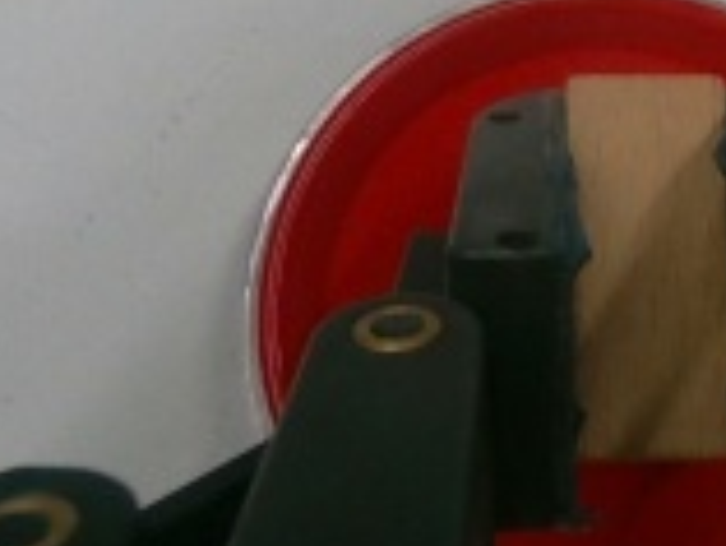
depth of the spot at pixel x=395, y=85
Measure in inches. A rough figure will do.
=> About 5 in.
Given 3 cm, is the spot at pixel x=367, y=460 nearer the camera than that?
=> No.
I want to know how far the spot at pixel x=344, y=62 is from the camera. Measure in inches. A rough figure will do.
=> About 5 in.
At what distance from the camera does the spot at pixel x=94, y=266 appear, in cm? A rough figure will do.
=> About 14 cm.
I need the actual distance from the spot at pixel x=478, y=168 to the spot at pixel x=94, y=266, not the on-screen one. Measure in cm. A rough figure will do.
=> About 6 cm.
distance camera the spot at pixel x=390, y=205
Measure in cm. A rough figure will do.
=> About 12 cm.
